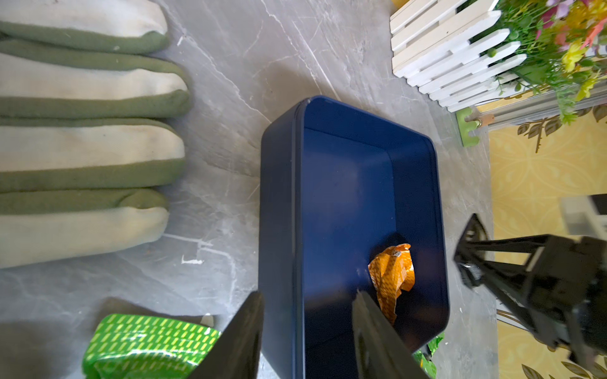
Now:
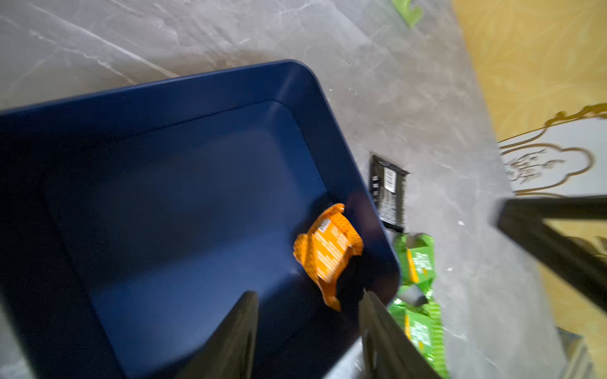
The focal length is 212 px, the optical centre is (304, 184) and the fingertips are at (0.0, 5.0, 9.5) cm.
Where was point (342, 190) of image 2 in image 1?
[410, 235]
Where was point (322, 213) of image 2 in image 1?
[392, 245]
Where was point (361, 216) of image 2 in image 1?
[421, 262]
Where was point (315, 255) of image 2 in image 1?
[392, 272]
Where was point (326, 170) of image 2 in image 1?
[403, 216]
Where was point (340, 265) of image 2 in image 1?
[398, 290]
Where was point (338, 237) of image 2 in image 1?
[402, 269]
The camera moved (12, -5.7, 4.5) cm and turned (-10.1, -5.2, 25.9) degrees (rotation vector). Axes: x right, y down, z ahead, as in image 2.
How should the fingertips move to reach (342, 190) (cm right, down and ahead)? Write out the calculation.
In image 1: (410, 235)
Lens distortion: small
With the camera's turn undone = (410, 235) rotated by (10.1, 5.2, -25.9) degrees = (438, 142)
Parallax in x = 438 − 342 = 96 px
Pixels from centre = 438 − 304 = 134 px
Depth = (focal length × move right − pixels from centre × move ahead) / parallax = (212 × 12 − 134 × 4.5) / 96 = (2544 − 603) / 96 = 1941 / 96 = 20.2 cm
Right of the camera = (x − centre x) × depth / focal length = (342 − 304) × 20.2 / 212 = 3.6 cm
Down from the camera = (y − centre y) × depth / focal length = (190 − 184) × 20.2 / 212 = 0.6 cm
From the fingertips = (right, down, depth) − fingertips = (3.6, 0.6, 20.2) − (0.0, 5.0, 9.5) = (3.6, -4.4, 10.7) cm
Between the fingers? no
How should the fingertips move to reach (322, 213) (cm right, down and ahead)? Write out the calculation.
In image 1: (392, 245)
Lens distortion: small
With the camera's turn undone = (392, 245) rotated by (10.1, 5.2, -25.9) degrees = (423, 160)
Parallax in x = 423 − 322 = 101 px
Pixels from centre = 423 − 304 = 119 px
Depth = (focal length × move right − pixels from centre × move ahead) / parallax = (212 × 12 − 119 × 4.5) / 101 = (2544 − 535.5) / 101 = 2008.5 / 101 = 19.9 cm
Right of the camera ≈ 1.7 cm
Down from the camera ≈ 2.5 cm
From the fingertips = (right, down, depth) − fingertips = (1.7, 2.5, 19.9) − (0.0, 5.0, 9.5) = (1.7, -2.5, 10.4) cm
Between the fingers? no
